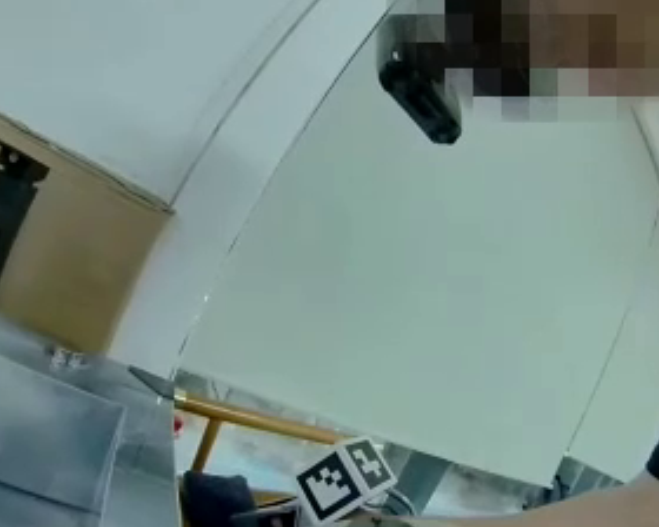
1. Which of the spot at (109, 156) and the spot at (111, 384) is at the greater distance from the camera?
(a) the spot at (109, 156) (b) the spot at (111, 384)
(a) the spot at (109, 156)
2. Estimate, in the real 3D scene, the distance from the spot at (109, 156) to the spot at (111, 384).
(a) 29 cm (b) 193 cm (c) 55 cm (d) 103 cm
(a) 29 cm
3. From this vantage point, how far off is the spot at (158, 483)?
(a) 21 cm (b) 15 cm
(a) 21 cm
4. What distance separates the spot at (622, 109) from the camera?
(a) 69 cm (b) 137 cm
(b) 137 cm
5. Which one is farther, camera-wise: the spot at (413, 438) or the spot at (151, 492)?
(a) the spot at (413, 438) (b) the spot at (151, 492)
(a) the spot at (413, 438)
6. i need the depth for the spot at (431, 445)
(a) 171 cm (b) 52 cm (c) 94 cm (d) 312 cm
(c) 94 cm
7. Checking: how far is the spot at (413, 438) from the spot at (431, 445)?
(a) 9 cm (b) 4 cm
(a) 9 cm
